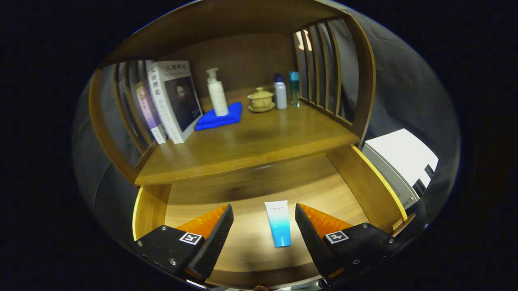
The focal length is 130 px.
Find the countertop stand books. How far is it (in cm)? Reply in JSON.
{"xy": [171, 101], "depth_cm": 24.8}
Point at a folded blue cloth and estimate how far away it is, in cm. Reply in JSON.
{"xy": [221, 120], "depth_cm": 35.3}
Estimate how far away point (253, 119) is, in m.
0.367
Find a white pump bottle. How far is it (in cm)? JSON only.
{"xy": [216, 93], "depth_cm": 33.5}
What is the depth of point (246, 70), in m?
0.386
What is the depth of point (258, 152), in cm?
24.5
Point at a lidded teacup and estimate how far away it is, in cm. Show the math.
Pixel: (260, 99)
Edge pixels: (249, 101), (272, 99)
Size in pixels = √((272 − 249)² + (101 − 99)²) = 23 px
Physical size ≈ 6.7 cm
Distance = focal length × physical size / size in pixels = 130 × 6.7 / 23 = 37.9 cm
